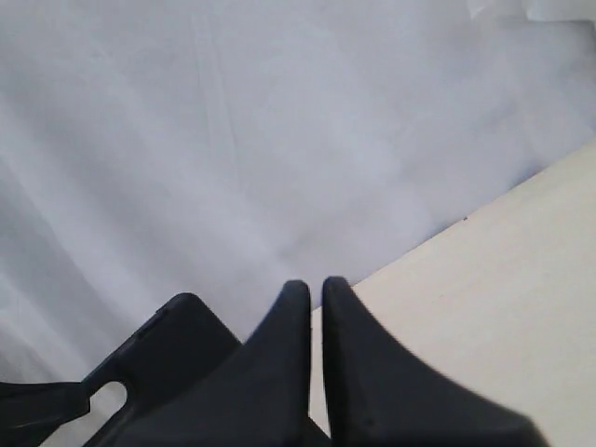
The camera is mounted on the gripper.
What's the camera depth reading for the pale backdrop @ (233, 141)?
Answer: 692 millimeters
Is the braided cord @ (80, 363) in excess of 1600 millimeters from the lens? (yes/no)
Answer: not visible
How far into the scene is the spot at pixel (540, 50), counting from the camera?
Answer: 662 millimeters
